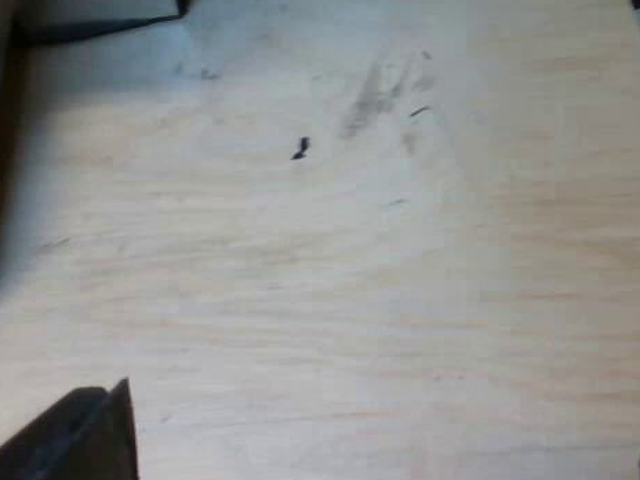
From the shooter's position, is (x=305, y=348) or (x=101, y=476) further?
(x=305, y=348)

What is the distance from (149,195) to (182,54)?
0.294ft

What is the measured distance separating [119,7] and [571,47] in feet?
0.73

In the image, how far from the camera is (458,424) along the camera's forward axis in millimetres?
292

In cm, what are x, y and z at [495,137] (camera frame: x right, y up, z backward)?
(7.8, 4.6, -36.9)

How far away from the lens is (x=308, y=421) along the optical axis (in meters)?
0.30

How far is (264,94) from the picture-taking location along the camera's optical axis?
1.315 feet

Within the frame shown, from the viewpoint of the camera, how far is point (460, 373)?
303 mm

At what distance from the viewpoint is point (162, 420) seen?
1.010 ft

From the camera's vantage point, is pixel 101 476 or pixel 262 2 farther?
pixel 262 2

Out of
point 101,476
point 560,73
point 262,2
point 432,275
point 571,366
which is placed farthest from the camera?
point 262,2

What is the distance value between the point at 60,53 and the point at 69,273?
0.452ft

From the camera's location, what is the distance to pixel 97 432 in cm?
9.4

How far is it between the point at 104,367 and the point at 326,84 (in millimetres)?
166

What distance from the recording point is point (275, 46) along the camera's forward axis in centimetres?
42.0

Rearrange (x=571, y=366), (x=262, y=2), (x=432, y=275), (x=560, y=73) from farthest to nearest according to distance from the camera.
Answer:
(x=262, y=2) → (x=560, y=73) → (x=432, y=275) → (x=571, y=366)

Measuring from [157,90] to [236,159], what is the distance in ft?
0.21

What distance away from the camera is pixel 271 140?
0.38 m

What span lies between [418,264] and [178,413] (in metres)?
0.11

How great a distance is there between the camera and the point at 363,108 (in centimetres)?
38.9

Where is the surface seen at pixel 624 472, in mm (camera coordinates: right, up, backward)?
(100, -77, -274)

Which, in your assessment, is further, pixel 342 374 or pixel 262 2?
pixel 262 2

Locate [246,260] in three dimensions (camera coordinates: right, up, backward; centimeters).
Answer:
(-3.0, -0.8, -34.5)
